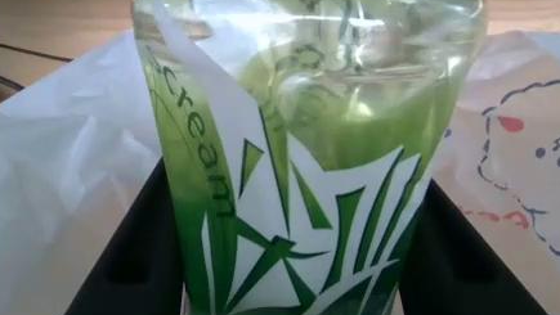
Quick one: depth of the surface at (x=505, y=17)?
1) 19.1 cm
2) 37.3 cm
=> 2
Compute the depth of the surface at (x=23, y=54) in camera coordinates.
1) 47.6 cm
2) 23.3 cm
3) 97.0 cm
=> 1
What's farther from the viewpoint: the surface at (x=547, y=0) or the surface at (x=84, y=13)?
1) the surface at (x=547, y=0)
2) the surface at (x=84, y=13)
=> 2
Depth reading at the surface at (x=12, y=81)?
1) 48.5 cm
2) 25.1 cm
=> 1
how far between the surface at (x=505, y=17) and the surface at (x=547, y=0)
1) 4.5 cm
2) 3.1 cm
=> 2
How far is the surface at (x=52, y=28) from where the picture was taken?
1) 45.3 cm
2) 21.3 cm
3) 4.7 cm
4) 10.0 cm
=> 1
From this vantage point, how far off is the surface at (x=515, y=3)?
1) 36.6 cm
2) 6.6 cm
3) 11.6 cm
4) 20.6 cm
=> 1
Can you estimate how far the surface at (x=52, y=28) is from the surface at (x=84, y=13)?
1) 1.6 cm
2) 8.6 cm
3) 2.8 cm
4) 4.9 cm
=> 4
